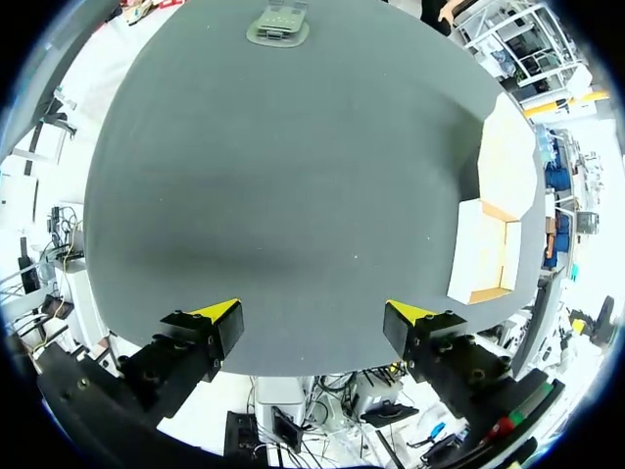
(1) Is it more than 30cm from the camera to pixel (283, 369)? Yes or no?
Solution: No
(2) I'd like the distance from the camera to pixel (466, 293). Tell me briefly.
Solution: The range from the camera to pixel (466, 293) is 21.6cm.
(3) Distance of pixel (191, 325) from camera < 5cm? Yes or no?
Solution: No
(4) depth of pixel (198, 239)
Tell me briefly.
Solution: Pixel (198, 239) lies at roughly 18.0cm from the camera.
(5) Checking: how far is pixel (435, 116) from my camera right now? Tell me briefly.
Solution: Pixel (435, 116) sits 23.1cm from the camera.
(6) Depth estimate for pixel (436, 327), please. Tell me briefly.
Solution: The depth of pixel (436, 327) is 6.1cm.
